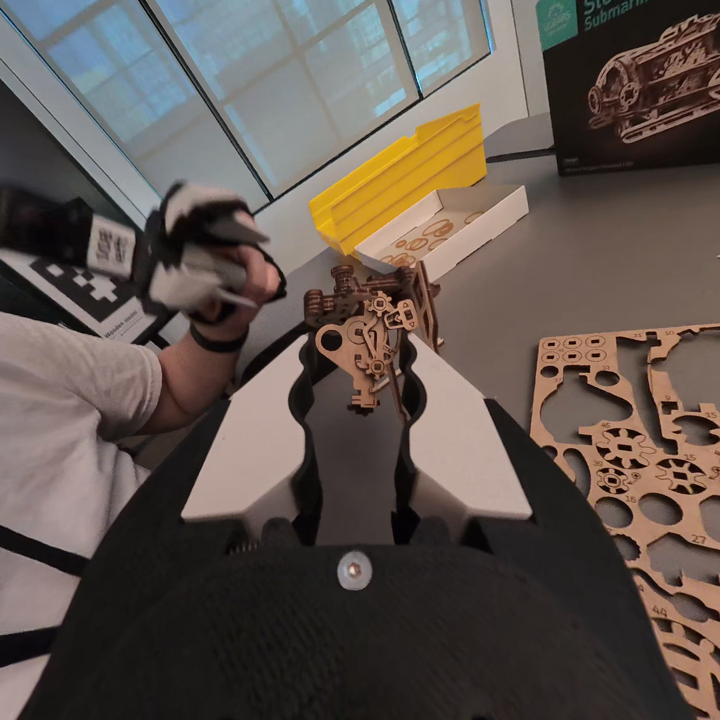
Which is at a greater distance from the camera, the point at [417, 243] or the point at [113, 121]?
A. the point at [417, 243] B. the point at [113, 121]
B.
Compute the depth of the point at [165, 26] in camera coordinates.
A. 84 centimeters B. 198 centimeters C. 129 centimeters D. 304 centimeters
B.
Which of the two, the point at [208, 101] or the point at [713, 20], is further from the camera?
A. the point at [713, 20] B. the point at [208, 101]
B.
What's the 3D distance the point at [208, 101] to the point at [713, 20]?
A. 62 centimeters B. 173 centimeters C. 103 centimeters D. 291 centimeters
D.
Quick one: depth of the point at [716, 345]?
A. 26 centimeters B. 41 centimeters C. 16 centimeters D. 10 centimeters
C.
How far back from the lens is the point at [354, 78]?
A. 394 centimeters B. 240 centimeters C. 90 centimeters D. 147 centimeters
B.
